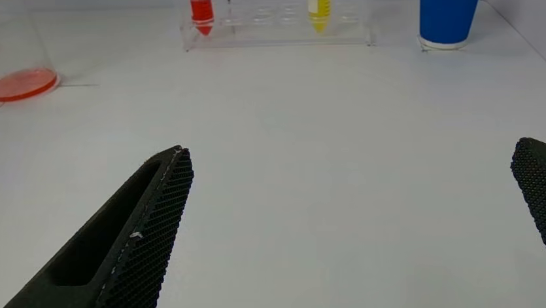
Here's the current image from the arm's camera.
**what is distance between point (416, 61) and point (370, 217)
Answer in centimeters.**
26.3

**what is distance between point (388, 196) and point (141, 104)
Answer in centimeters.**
27.5

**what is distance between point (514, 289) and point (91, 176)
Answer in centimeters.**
32.0

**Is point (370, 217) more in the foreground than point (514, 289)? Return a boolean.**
False

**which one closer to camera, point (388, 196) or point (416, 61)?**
point (388, 196)

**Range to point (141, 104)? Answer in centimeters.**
45.4

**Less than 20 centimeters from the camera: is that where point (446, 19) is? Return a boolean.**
False

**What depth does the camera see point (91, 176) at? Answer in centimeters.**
36.1

